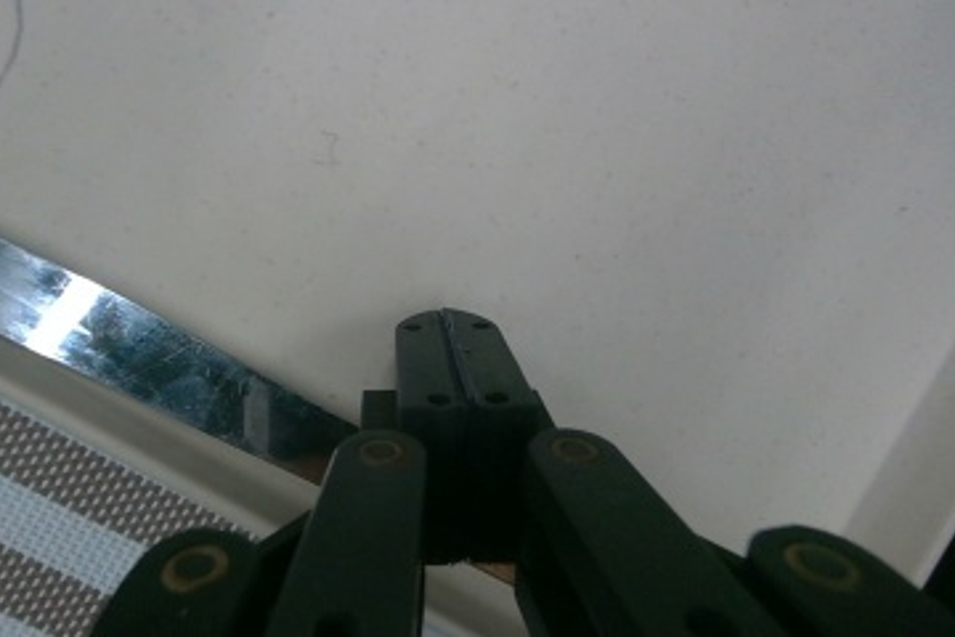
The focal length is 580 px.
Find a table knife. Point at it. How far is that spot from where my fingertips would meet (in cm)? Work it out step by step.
Where the fingertips would meet: pixel (444, 357), depth ≈ 11.4 cm
Table knife: pixel (72, 325), depth ≈ 10.2 cm
Ahead = object depth − fingertip depth = 10.2 − 11.4 = -1.2 cm
Right of the fingertips ≈ -6.7 cm
Down from the fingertips ≈ -0.6 cm
Straight-line distance = √(ahead² + right² + down²) = √((-1.2)² + (-6.7)² + (-0.6)²) = 6.8 cm
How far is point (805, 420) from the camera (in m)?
0.13
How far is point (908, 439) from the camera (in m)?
0.13
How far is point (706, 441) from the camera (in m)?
0.12
